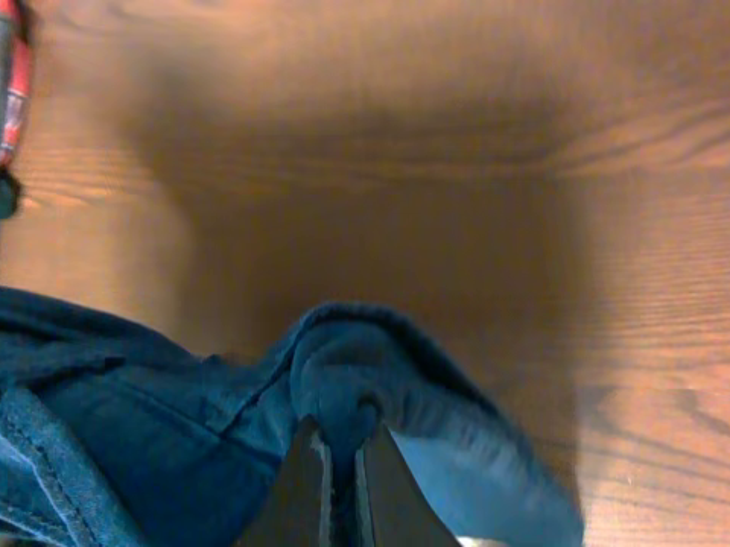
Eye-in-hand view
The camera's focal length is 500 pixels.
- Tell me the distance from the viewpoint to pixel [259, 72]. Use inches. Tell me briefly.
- The z-distance from the camera to pixel [259, 72] is 20.7 in.
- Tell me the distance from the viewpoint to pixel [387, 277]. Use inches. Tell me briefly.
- The z-distance from the camera to pixel [387, 277] is 18.6 in.
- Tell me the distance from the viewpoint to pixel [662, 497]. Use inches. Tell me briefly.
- The z-distance from the camera to pixel [662, 497] is 15.8 in.
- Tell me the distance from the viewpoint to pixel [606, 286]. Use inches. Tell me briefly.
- The z-distance from the camera to pixel [606, 286] is 16.6 in.
